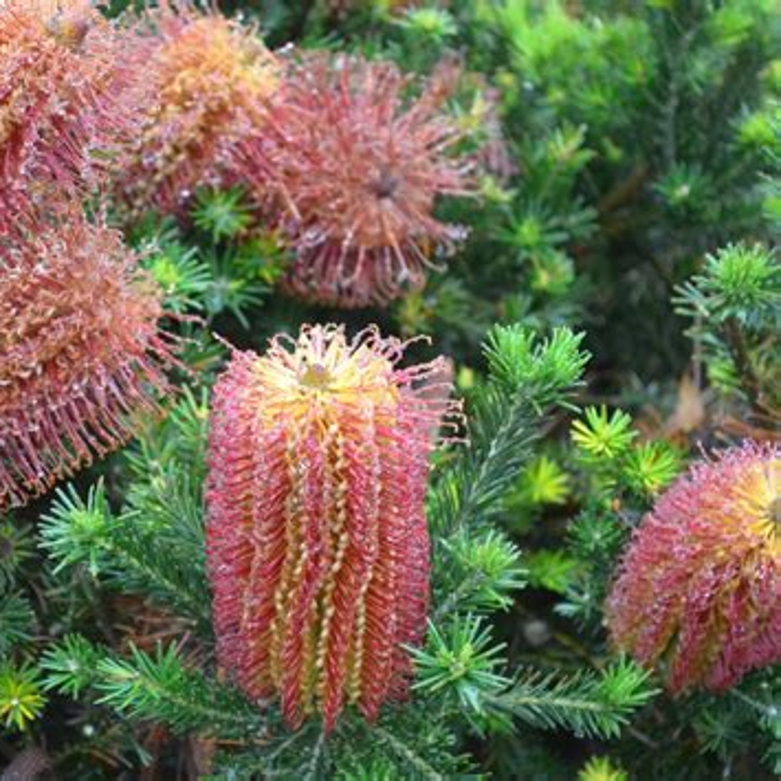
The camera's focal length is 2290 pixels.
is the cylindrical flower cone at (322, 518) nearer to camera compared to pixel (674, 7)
yes

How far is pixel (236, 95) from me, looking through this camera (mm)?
819 mm

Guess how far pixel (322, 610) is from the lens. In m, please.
0.693 m

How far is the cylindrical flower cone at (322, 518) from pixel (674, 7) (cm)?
35.9 cm

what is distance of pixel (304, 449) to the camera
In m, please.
0.663 m

